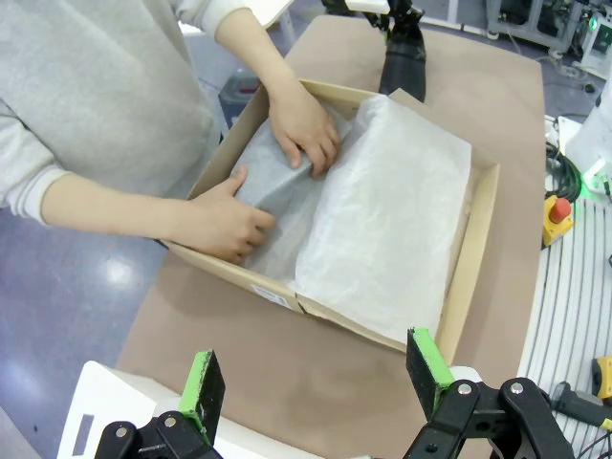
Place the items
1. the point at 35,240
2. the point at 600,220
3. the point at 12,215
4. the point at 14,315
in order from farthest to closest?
the point at 12,215 → the point at 35,240 → the point at 14,315 → the point at 600,220

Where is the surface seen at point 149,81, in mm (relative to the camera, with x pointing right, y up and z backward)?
(-252, 246, -483)

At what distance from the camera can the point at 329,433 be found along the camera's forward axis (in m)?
0.43

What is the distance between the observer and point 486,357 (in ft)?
1.42

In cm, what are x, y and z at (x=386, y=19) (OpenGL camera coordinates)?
(15.6, 41.9, -57.4)

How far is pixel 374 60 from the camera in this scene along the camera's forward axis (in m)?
0.70

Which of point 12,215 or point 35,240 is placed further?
point 12,215

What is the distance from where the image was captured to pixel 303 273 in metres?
0.40

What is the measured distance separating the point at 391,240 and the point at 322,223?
97mm

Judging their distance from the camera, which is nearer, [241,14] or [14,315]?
[241,14]

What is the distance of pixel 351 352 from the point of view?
18.46 inches

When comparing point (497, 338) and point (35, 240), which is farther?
point (35, 240)

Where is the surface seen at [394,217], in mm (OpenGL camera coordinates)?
(117, 23, -454)

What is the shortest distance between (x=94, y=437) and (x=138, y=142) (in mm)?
476

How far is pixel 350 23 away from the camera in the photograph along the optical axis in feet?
2.53

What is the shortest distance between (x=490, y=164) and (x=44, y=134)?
0.70 m

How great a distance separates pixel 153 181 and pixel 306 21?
6.958 feet

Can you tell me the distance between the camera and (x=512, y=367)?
417 millimetres

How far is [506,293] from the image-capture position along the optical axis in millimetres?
463

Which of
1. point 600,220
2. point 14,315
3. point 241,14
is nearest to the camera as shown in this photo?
point 241,14

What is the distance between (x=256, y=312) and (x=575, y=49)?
270.7 cm

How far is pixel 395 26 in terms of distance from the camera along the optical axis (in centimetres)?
57.7

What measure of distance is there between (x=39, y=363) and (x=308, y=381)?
208.7 cm
